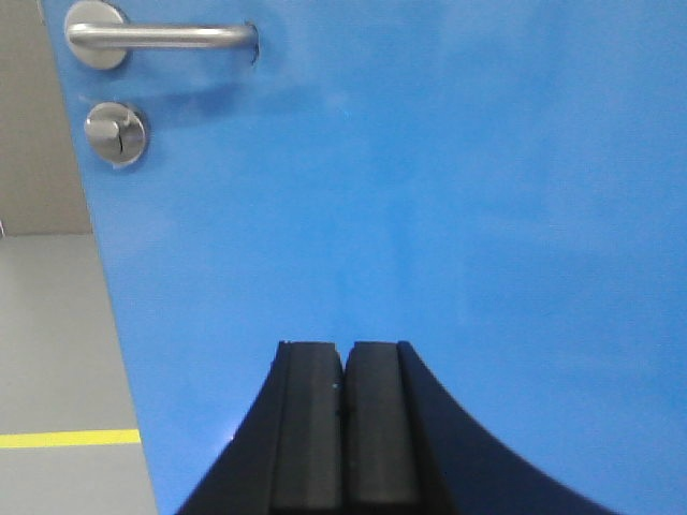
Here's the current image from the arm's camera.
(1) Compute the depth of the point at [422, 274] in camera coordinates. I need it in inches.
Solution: 19.2
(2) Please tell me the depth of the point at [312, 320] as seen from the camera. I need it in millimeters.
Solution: 510
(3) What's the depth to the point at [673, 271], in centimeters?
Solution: 47.6
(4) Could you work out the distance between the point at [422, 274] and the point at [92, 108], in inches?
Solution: 12.3
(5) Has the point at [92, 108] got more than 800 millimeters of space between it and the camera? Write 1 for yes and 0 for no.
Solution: 0
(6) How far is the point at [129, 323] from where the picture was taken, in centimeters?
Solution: 51.9
